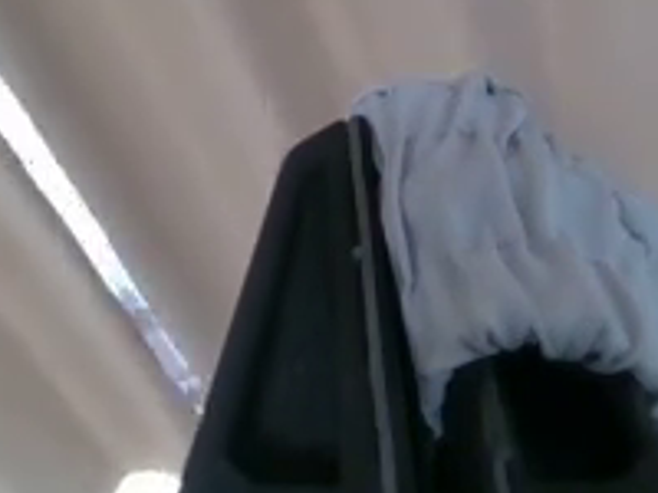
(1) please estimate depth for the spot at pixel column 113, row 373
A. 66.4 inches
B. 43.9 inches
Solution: B.
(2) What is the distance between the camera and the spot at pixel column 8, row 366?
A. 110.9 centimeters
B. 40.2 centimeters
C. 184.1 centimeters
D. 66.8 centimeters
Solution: A.
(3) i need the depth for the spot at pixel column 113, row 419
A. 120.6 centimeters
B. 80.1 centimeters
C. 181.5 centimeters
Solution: A.
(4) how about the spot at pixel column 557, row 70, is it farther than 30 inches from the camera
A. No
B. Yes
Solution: B.
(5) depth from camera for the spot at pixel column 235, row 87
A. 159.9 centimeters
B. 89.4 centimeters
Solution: B.
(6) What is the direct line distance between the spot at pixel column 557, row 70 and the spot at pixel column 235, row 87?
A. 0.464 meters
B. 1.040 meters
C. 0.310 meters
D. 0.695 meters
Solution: C.
